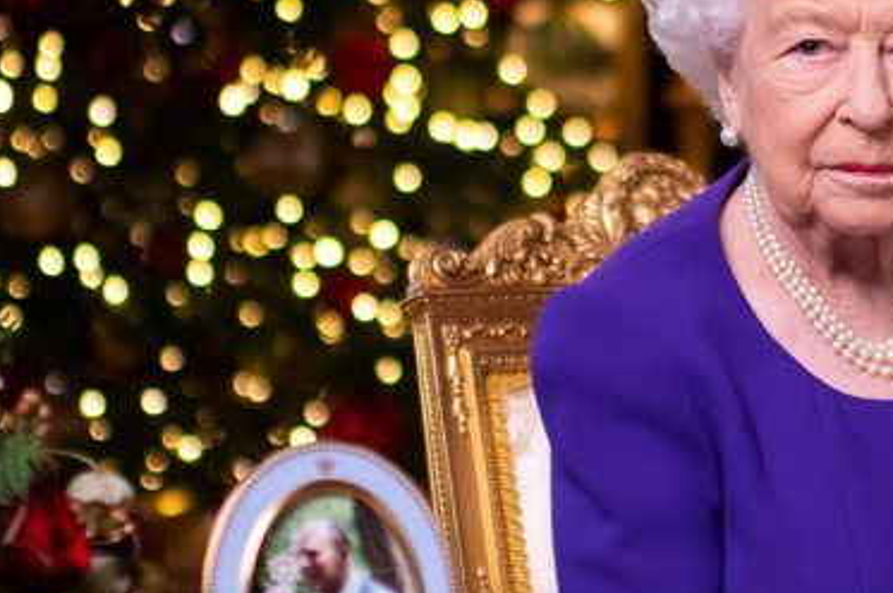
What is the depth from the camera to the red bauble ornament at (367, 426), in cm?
396.7
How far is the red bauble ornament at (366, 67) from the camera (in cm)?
401.2
